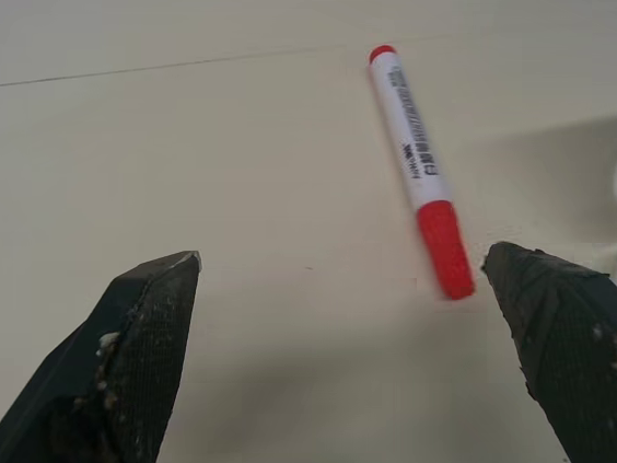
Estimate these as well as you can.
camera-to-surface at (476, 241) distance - 152 mm
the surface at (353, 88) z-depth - 202 mm
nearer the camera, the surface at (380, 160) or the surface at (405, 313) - the surface at (405, 313)
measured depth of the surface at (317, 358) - 108 mm
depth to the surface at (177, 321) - 86 mm
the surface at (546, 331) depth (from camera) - 76 mm
